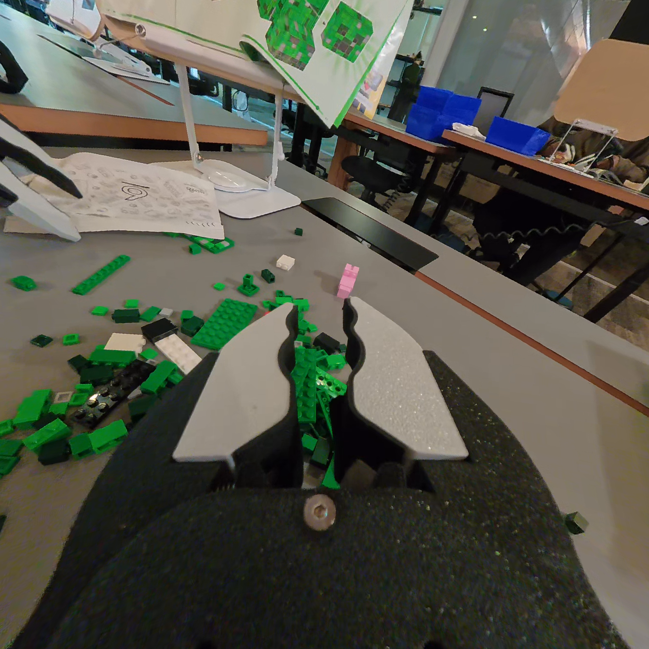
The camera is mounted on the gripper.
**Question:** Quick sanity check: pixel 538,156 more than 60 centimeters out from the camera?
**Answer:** yes

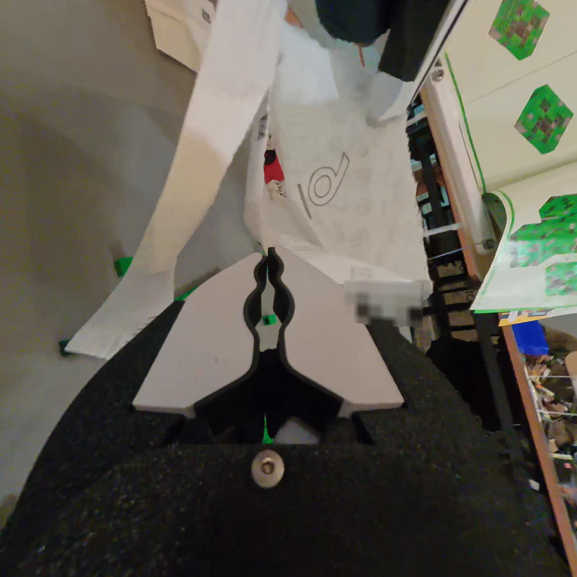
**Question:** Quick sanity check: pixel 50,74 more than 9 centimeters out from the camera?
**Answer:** yes

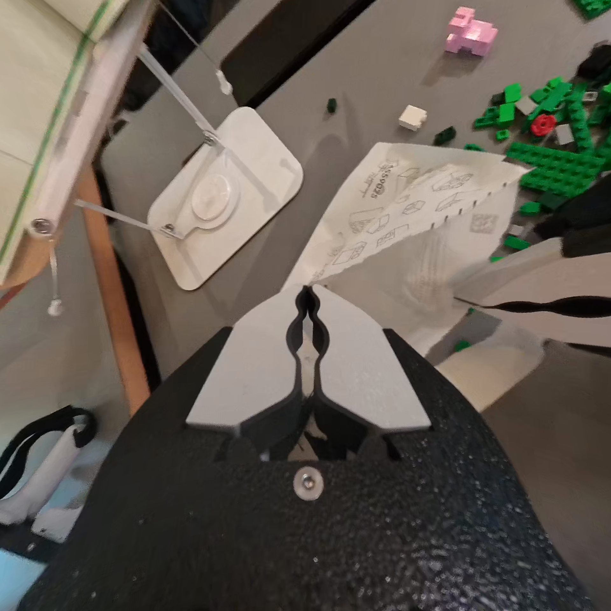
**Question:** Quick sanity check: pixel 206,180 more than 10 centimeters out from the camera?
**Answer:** yes

